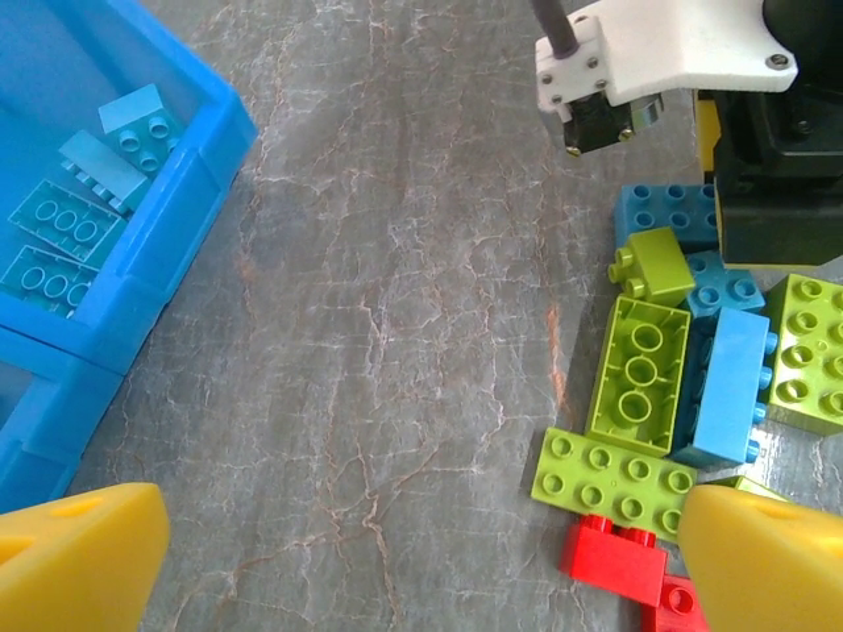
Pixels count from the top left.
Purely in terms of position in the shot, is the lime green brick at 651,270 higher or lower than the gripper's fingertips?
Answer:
higher
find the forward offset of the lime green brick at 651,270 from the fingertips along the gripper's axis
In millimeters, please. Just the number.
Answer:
145
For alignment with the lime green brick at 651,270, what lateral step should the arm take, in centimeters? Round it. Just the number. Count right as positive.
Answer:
10
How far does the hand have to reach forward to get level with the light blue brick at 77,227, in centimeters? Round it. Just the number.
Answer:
21
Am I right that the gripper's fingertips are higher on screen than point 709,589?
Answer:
yes
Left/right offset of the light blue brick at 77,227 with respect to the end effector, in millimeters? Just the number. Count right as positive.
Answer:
-193
